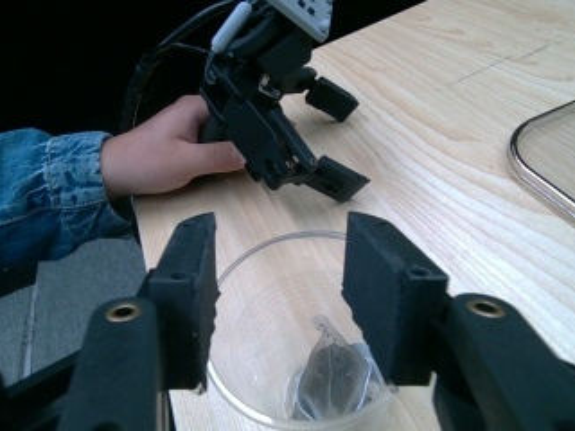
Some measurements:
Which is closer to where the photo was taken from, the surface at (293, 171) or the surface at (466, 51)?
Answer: The surface at (293, 171).
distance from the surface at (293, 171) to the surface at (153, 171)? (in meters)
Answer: 0.116 m.
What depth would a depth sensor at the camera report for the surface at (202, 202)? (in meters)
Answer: 0.313 m.
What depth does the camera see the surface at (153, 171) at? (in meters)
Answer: 0.289 m.
